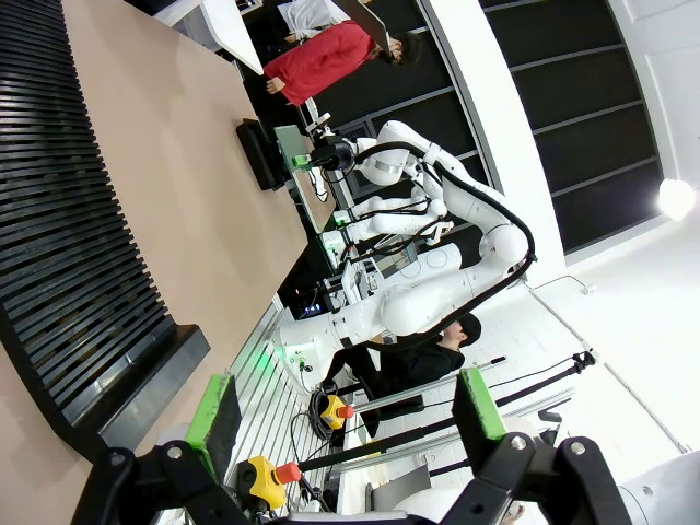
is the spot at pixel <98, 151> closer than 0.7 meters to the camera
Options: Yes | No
Yes
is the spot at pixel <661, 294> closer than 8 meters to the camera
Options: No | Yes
Yes
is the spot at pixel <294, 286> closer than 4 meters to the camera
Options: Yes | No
Yes
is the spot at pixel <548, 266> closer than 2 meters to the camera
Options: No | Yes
No
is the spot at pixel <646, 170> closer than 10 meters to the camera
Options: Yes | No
Yes
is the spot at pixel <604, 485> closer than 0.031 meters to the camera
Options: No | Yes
No
